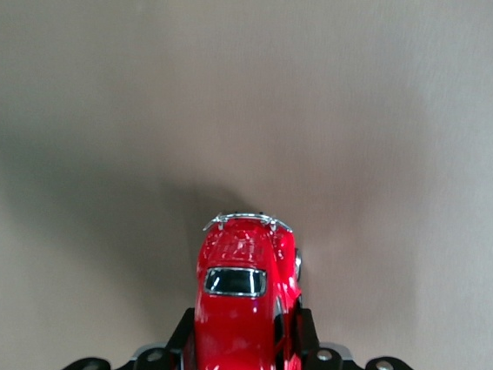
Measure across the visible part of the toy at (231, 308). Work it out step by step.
Real size: about 4.2 cm
Edges: (196, 308), (296, 308)
Size in pixels = 296 - 196 = 100 px
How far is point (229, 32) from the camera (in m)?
0.14
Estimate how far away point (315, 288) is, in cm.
15.8
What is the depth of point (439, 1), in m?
0.12
